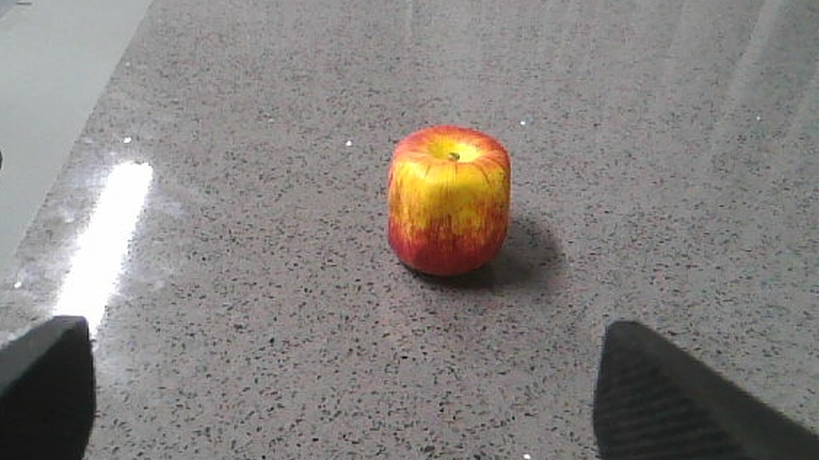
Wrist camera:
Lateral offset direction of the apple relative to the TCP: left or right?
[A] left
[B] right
B
